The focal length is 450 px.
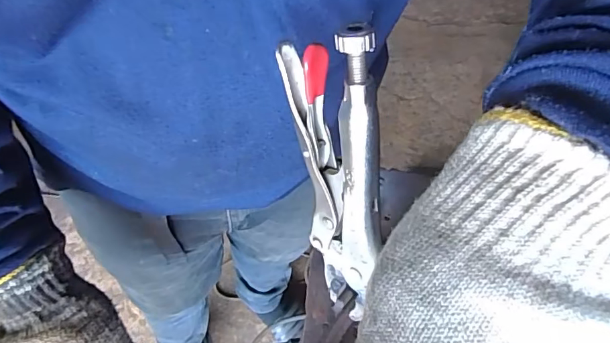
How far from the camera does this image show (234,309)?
1.133 metres

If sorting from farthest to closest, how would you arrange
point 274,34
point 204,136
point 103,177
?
point 103,177, point 204,136, point 274,34

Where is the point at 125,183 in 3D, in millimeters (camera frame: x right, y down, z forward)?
(-137, 9, 344)

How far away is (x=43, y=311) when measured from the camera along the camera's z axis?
32.9 centimetres

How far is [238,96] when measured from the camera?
0.251 metres

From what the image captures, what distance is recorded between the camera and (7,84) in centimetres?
24.1

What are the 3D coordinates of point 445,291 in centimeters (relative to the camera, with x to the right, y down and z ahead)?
(4.3, 3.6, 13.7)

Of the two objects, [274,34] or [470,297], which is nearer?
[470,297]

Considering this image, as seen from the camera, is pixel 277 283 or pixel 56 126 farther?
pixel 277 283

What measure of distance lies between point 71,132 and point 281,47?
162mm

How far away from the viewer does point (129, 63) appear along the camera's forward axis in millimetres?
235

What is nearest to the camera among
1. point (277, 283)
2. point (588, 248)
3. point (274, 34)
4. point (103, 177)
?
point (588, 248)

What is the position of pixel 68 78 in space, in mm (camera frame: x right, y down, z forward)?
(-125, -49, 239)

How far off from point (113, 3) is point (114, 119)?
0.204 ft

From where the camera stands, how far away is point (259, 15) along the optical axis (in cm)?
23.1

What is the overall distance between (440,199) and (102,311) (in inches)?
11.69

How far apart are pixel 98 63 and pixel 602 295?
239 mm

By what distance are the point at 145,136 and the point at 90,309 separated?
0.169 meters

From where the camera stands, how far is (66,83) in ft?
0.789

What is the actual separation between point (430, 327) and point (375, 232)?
0.308 feet

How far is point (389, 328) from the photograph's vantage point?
0.143 meters

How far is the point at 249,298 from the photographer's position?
101.4 cm

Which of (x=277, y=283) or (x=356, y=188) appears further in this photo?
(x=277, y=283)
